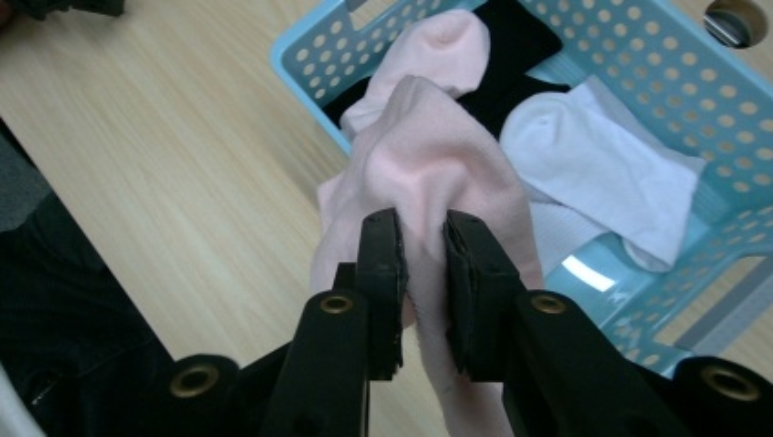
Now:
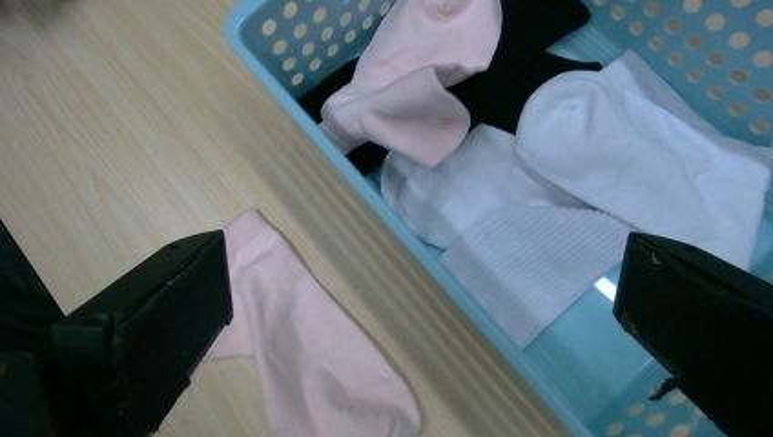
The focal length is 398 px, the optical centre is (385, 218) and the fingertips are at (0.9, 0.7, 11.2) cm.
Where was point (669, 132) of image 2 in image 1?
[622, 143]
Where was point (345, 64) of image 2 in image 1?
[359, 81]
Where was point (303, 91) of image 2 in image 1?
[324, 103]
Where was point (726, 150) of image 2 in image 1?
[665, 159]
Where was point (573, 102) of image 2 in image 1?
[544, 118]
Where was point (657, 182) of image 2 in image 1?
[609, 184]
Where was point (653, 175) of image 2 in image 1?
[606, 178]
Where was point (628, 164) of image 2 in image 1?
[587, 169]
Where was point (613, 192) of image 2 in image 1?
[575, 190]
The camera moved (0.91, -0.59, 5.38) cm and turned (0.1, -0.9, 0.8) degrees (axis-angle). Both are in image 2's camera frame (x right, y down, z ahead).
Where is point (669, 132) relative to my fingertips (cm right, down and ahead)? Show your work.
Match in image 1: (622, 143)
Lens distortion: small
Without the rotation = (622, 143) rotated by (-0.1, 0.9, -0.8) degrees = (629, 140)
Shift in x = 629 - 669 = -40 px
Pixels from centre = 629 - 385 = 244 px
Depth = (focal length · move right - pixels from centre · move ahead) / shift = (398 · 0.91 - 244 · 5.38) / (-40) = (362.18 - 1312.72) / (-40) = -950.54 / (-40) = 23.8 cm
Right of the camera ≈ 17.2 cm
Down from the camera ≈ -5.2 cm
Offset = (right, down, depth) - fingertips = (17.2, -5.2, 23.8) - (0.9, 0.7, 11.2) = (16.3, -5.9, 12.6) cm
Between the fingers? no
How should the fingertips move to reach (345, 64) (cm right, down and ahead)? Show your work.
Match in image 1: (359, 81)
Lens distortion: small
Without the rotation = (359, 81) rotated by (-0.1, 0.9, -0.8) degrees = (363, 82)
Shift in x = 363 - 345 = 18 px
Pixels from centre = 363 - 385 = -22 px
Depth = (focal length · move right - pixels from centre · move ahead) / shift = (398 · 0.91 - (-22) · 5.38) / 18 = (362.18 - (-118.36)) / 18 = 480.54 / 18 = 26.7 cm
Right of the camera = (x - centre x) · depth / focal length = (345 - 385) · 26.7 / 398 = -2.7 cm
Down from the camera = (y - centre y) · depth / focal length = (64 - 218) · 26.7 / 398 = -10.3 cm
Offset = (right, down, depth) - fingertips = (-2.7, -10.3, 26.7) - (0.9, 0.7, 11.2) = (-3.6, -11.0, 15.5) cm
Between the fingers? no
